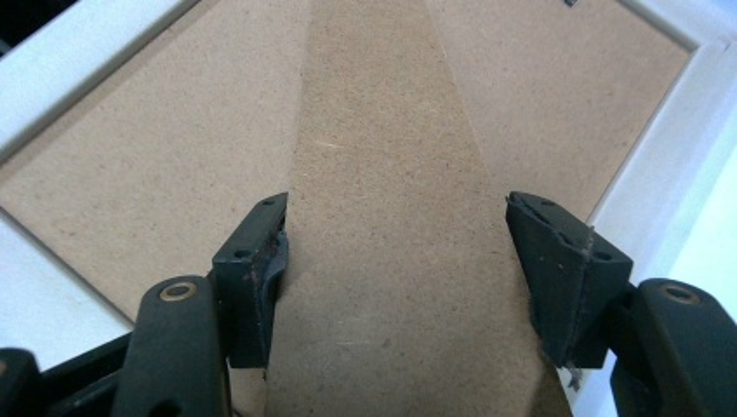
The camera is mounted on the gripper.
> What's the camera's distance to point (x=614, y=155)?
about 15.7 centimetres
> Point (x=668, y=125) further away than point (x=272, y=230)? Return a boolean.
true
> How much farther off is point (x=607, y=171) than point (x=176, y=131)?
about 2.9 centimetres
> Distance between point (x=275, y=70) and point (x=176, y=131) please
about 4.1 centimetres
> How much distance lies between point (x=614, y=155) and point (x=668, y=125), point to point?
about 2.8 centimetres
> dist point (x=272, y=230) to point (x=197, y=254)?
about 4.4 centimetres
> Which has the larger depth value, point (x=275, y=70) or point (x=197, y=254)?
point (x=275, y=70)
